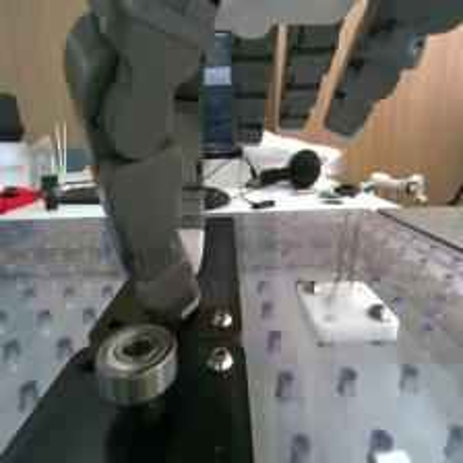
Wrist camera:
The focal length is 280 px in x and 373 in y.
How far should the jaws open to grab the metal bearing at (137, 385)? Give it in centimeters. around 2.5 cm
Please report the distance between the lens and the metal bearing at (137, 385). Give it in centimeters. around 7.8 cm
